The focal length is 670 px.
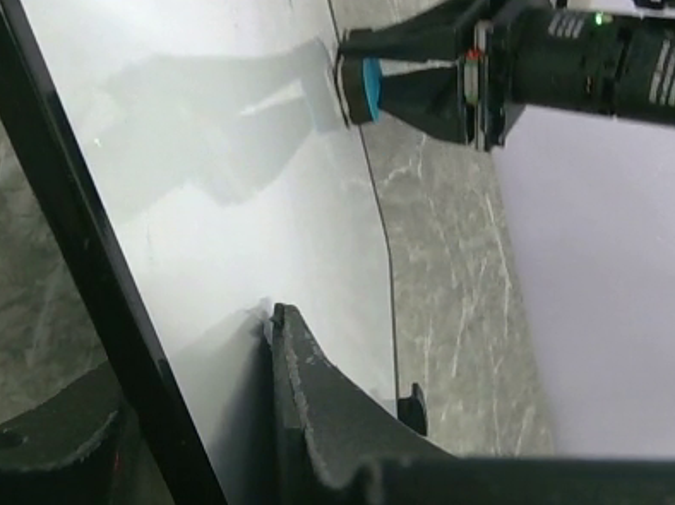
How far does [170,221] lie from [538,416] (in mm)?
679

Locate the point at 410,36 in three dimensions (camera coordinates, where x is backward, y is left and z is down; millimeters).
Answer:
(-390, -41, -124)

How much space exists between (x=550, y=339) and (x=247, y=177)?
0.677 m

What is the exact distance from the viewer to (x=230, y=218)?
14.6 cm

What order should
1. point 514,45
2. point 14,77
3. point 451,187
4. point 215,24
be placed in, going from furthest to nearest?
point 451,187
point 514,45
point 215,24
point 14,77

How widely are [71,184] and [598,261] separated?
74.4cm

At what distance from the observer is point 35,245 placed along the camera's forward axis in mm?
295

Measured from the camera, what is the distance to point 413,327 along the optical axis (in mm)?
555

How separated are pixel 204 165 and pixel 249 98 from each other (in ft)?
0.182

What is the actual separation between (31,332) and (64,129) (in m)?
0.236

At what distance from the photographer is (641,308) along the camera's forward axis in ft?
2.398

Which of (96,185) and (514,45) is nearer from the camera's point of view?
(96,185)

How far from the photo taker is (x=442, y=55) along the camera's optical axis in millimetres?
382

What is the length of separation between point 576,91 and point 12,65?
13.93 inches

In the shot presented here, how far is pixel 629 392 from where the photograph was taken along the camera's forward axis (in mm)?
738

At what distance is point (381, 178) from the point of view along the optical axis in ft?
1.843

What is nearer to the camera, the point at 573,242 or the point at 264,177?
the point at 264,177

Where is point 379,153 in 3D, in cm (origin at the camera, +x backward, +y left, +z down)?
(-57.0, -3.4, -8.4)

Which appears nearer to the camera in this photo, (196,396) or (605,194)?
(196,396)

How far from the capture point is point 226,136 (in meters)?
0.157

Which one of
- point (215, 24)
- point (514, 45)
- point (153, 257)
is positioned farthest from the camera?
point (514, 45)

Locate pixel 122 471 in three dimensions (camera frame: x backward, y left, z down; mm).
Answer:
(-77, 25, 26)

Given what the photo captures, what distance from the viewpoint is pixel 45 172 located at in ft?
0.253
